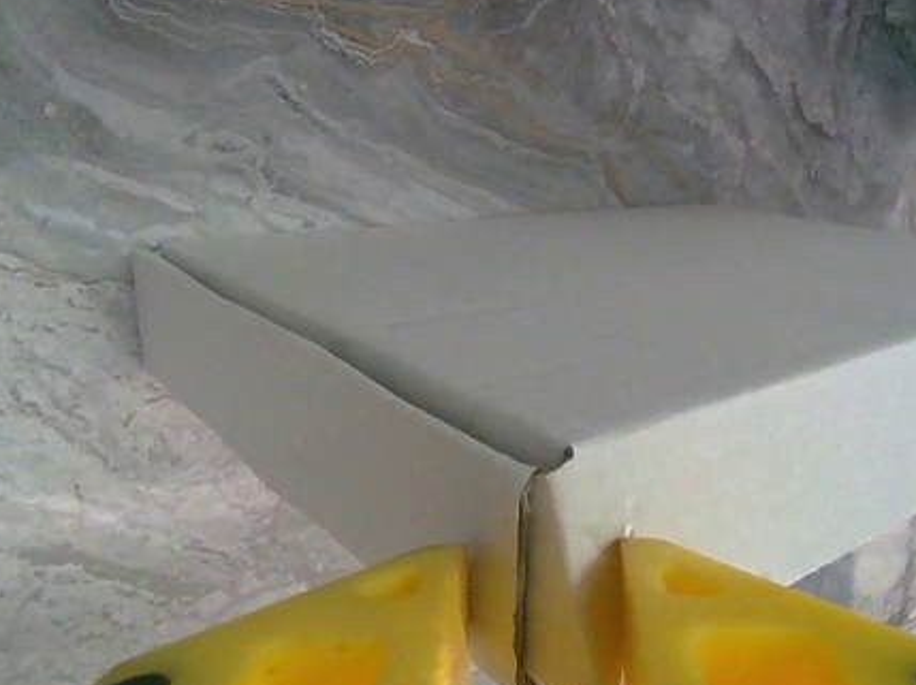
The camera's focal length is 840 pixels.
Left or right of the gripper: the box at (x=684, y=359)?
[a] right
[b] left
[a] right
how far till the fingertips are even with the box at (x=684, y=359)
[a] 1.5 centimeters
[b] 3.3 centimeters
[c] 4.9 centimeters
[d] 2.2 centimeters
[b] 3.3 centimeters
